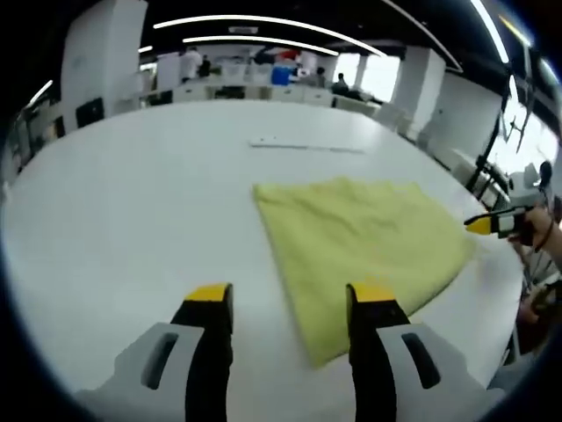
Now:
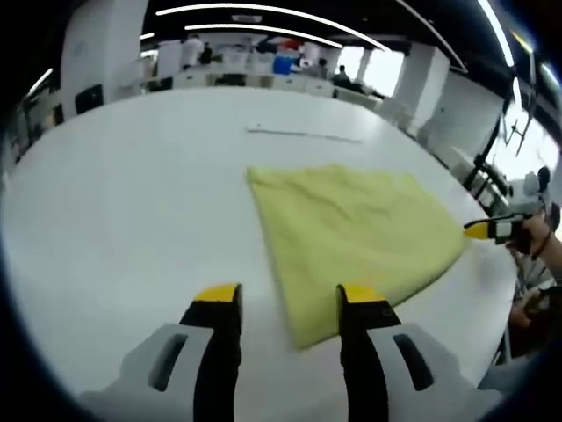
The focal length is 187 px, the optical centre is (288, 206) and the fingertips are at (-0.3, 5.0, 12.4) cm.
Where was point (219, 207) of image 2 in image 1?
[225, 227]
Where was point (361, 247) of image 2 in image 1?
[369, 262]
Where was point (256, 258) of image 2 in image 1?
[265, 274]
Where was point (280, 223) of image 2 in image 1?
[287, 240]
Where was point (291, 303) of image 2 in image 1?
[303, 321]
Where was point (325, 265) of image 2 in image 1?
[334, 282]
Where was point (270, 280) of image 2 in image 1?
[281, 299]
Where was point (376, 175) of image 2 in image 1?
[379, 185]
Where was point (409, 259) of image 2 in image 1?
[416, 271]
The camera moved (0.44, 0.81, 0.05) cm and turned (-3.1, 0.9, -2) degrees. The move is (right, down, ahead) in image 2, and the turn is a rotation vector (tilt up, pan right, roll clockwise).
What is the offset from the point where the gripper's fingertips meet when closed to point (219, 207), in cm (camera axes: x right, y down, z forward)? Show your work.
Same point in image 1: (225, 227)
Lens distortion: small
With the camera's turn undone = (225, 227) rotated by (3.1, -0.9, 2) degrees = (221, 215)
Disparity in y = 215 - 207 = 8 px, too small to triangulate
Estimated depth ~ 19.1 cm
Right of the camera ~ -7.4 cm
Down from the camera ~ 0.2 cm
Offset = (right, down, depth) - fingertips = (-7.4, 0.2, 19.1) - (-0.3, 5.0, 12.4) = (-7.1, -4.8, 6.7) cm
Between the fingers? no
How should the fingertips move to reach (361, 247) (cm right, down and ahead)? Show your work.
Same point in image 1: (369, 262)
Lens distortion: small
With the camera's turn undone = (369, 262) rotated by (3.1, -0.9, 2) degrees = (363, 253)
Disparity in y = 253 - 247 = 6 px, too small to triangulate
Estimated depth ~ 18.1 cm
Right of the camera ~ 7.6 cm
Down from the camera ~ 4.3 cm
Offset = (right, down, depth) - fingertips = (7.6, 4.3, 18.1) - (-0.3, 5.0, 12.4) = (7.9, -0.7, 5.7) cm
Between the fingers? no
